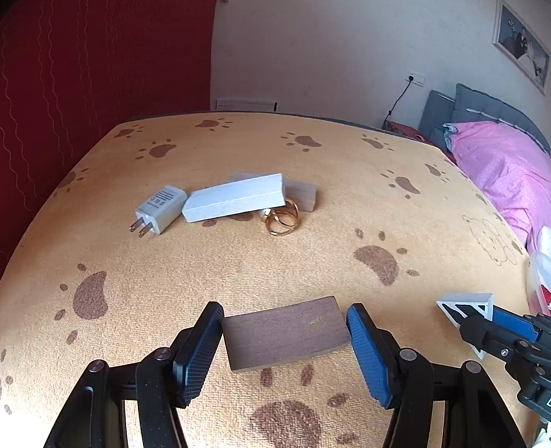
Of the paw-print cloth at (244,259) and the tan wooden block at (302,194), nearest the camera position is the paw-print cloth.
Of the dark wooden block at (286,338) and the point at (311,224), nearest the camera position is the dark wooden block at (286,338).
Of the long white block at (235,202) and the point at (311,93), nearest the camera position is the long white block at (235,202).
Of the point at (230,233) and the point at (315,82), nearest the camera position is the point at (230,233).
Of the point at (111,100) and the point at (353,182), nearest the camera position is the point at (353,182).
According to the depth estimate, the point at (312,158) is 32 cm from the camera.
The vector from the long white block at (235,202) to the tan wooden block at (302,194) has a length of 7 cm.
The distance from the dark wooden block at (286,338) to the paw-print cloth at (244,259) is 9 cm.
